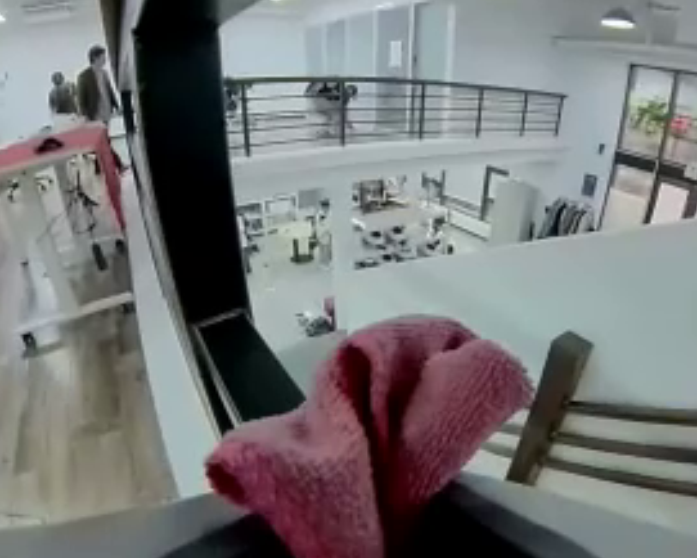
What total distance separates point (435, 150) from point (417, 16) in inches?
86.82

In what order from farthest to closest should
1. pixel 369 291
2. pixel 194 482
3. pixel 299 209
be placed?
1. pixel 299 209
2. pixel 369 291
3. pixel 194 482

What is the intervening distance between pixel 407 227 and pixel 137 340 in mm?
5024

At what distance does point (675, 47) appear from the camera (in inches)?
151.44

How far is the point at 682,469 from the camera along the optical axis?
1.080 metres

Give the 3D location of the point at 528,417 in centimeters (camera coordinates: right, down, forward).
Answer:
(83.5, 66.0, 164.0)

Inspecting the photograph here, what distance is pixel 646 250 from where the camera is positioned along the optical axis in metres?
1.131

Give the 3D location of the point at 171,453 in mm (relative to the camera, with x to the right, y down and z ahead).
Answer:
(-446, 428, 886)

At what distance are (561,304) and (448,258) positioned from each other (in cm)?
72.0

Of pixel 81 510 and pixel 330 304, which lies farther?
pixel 330 304

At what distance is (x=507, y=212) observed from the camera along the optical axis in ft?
24.052

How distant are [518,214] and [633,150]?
8.113 feet

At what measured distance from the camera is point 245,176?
12.994 feet

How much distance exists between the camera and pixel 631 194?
222.93 inches

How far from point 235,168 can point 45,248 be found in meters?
2.706

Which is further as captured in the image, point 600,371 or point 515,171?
point 515,171

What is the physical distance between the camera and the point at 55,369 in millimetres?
1299

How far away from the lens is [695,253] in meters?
0.975

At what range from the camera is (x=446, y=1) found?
435.9 centimetres

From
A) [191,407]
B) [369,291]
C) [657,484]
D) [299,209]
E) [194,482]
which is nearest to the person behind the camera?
[194,482]

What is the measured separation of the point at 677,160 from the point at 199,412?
722.0 cm

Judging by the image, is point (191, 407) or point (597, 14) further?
point (597, 14)

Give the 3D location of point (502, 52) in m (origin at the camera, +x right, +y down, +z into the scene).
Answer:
(2.278, -3.482, 5.126)
